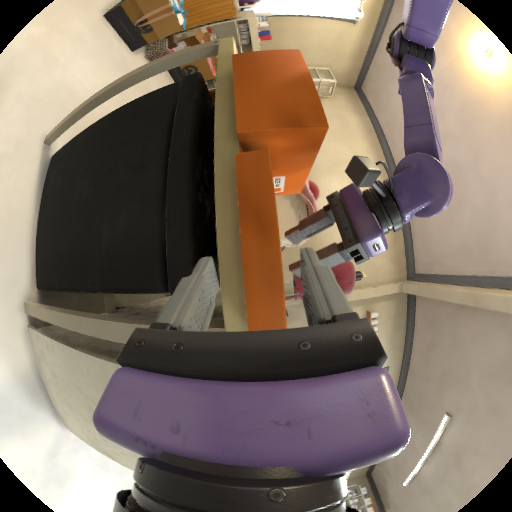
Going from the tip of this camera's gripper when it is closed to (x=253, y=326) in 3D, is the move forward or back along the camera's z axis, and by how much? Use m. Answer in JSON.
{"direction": "forward", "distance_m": 0.021}

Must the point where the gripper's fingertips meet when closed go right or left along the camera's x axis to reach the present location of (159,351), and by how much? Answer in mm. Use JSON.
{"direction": "left", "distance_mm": 36}

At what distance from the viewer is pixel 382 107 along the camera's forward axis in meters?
1.660

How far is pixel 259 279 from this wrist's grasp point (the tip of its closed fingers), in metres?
0.026

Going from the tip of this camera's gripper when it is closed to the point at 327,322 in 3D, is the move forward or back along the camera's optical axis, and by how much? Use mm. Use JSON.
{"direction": "back", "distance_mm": 76}

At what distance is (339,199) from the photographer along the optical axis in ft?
0.789

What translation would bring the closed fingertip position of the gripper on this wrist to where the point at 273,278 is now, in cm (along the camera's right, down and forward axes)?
(1.5, 1.1, 2.2)

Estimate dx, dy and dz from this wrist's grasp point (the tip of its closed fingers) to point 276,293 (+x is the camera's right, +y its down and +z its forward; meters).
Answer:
(0.017, 0.024, 0.021)

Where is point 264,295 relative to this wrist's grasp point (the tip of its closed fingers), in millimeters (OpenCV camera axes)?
(7, 26, 22)

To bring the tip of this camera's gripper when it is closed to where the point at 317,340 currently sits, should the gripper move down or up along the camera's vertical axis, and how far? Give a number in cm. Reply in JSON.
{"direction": "down", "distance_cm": 1.8}

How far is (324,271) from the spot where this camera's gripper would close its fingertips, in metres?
0.058

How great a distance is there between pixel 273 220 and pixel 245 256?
4.2 centimetres

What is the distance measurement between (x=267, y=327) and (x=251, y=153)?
174 millimetres

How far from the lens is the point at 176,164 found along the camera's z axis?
292 millimetres

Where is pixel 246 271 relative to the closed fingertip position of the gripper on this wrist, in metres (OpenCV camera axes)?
(-0.010, 0.005, 0.025)

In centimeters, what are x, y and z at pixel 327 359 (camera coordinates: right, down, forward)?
(2.1, 3.1, 5.0)

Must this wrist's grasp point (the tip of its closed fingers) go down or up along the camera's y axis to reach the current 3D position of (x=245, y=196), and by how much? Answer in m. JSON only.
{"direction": "up", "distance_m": 0.067}

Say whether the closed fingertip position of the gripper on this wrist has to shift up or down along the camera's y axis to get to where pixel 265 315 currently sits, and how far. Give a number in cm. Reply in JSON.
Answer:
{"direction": "down", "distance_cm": 4.5}

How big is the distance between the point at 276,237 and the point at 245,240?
0.094 ft

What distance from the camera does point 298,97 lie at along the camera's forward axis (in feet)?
0.649
